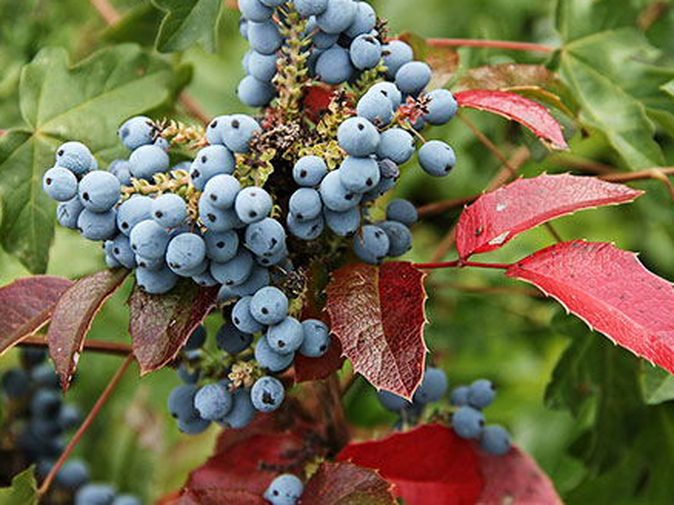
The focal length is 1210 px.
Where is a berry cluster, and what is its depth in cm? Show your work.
Position in the image: (476, 419)
Opposite edges: (463, 385), (497, 454)
Size in pixels = √((497 - 463)² + (454 - 385)²) = 77 px
True size ≈ 2.0 cm
Distance from the camera = focal length × true size / size in pixels = 1210 × 2.0 / 77 = 31.4 cm
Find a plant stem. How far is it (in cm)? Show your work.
Position in the image: (85, 425)
Opposite edges: (39, 496), (131, 356)
Size in pixels = √((131 - 39)² + (496 - 356)²) = 168 px
True size ≈ 4.2 cm
Distance from the camera = focal length × true size / size in pixels = 1210 × 4.2 / 168 = 30.2 cm
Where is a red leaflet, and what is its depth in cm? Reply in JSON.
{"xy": [623, 305], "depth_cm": 25.2}
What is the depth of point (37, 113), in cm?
32.9
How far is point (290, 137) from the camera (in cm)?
25.4
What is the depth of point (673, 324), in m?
0.251
